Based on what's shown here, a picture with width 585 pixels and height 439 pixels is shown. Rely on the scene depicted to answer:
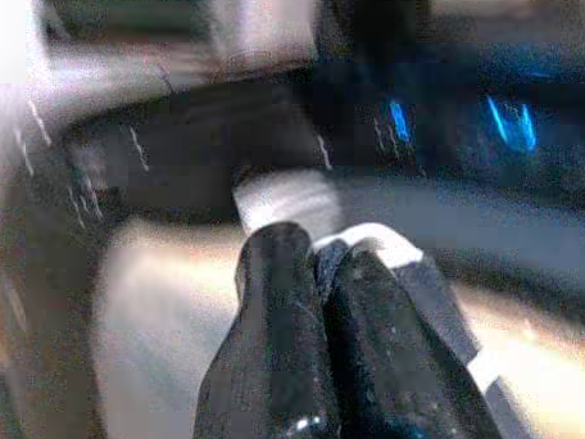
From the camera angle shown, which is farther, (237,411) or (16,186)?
(16,186)

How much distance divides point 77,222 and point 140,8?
663 mm

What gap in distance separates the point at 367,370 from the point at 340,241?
0.04m

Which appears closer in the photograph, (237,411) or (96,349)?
(237,411)

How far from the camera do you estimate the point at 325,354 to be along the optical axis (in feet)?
0.21

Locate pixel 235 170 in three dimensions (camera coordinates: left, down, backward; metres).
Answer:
(0.056, -0.048, -0.505)

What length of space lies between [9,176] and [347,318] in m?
0.33

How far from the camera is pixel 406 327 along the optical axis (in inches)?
2.67

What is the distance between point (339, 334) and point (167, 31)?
2.962 feet

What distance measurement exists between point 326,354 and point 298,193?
0.52 meters

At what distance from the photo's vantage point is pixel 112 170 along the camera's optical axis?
38.0 cm

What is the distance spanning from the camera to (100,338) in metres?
0.25

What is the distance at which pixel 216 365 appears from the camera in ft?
0.22

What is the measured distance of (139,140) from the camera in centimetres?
42.1

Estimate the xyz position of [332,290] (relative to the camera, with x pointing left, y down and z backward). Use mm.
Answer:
(-6, 11, -82)

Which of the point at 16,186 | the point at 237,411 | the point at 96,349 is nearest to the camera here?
the point at 237,411

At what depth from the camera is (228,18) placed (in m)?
0.92

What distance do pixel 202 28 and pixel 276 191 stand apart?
1.595ft

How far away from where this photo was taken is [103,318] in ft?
0.82

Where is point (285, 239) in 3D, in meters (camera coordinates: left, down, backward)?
(0.001, 0.003, -0.089)

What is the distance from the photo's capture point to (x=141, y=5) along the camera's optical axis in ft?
2.78

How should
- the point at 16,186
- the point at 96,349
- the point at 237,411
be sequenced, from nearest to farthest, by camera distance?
the point at 237,411 → the point at 96,349 → the point at 16,186

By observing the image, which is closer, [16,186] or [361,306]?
[361,306]
